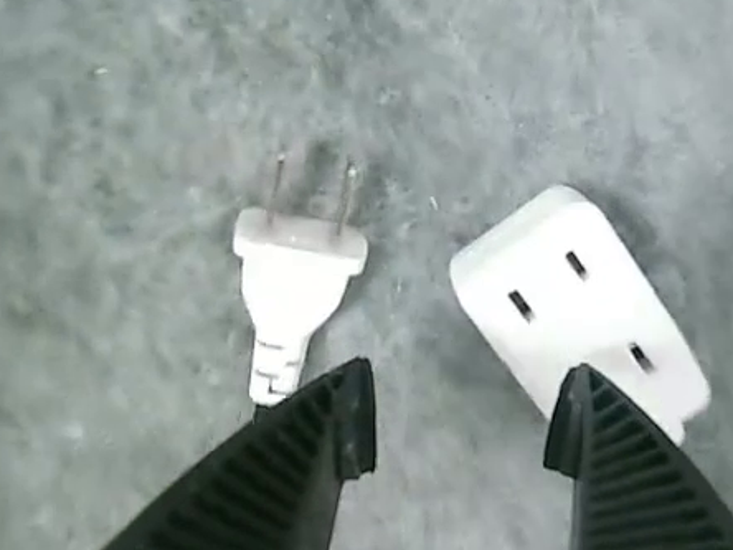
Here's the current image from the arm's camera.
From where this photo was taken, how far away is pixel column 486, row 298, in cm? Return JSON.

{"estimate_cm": 13.4}

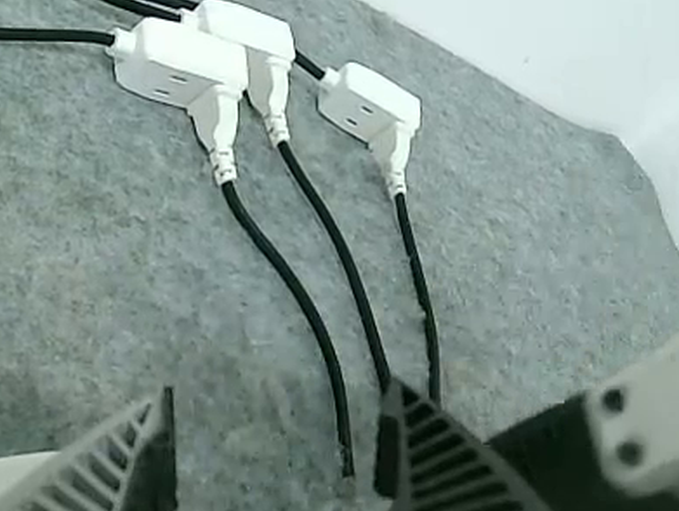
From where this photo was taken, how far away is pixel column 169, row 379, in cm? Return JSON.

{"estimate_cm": 24.6}

